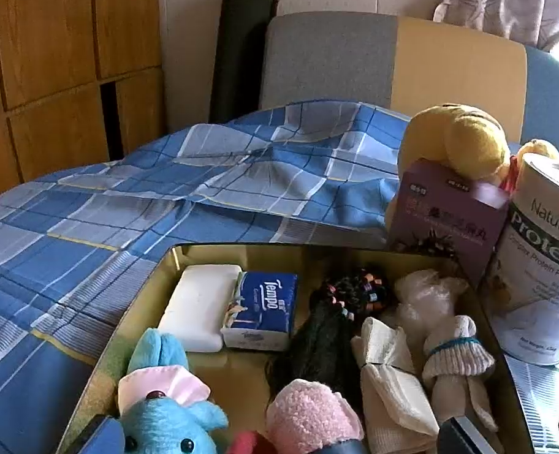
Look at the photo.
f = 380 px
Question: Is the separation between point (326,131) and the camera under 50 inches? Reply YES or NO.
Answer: YES.

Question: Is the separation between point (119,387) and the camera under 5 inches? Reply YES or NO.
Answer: NO.

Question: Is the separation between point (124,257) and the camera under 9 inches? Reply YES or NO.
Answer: NO.

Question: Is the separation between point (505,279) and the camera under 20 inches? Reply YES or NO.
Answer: YES.

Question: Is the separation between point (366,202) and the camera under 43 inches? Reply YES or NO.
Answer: YES.

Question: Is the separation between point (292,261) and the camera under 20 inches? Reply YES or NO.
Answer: YES.

